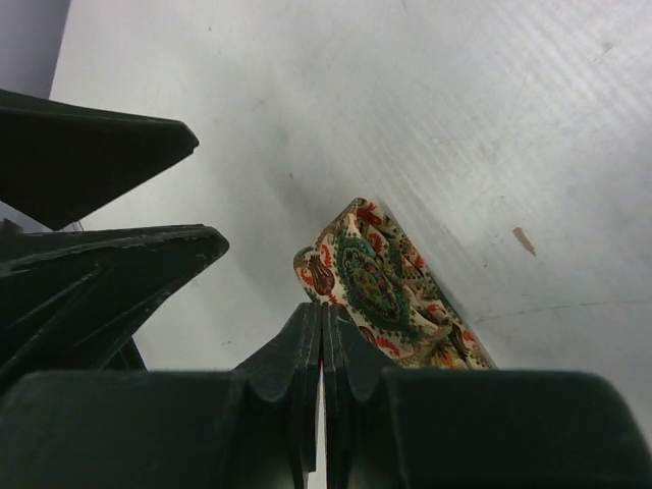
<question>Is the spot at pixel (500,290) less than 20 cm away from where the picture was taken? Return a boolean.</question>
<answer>True</answer>
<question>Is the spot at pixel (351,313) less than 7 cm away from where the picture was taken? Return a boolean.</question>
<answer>False</answer>
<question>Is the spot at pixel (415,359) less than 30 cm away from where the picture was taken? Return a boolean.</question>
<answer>True</answer>
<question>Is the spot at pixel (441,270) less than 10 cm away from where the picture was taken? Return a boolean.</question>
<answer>False</answer>
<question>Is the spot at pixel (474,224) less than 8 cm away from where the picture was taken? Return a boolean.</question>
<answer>False</answer>
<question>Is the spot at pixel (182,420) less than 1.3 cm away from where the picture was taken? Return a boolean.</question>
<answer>False</answer>
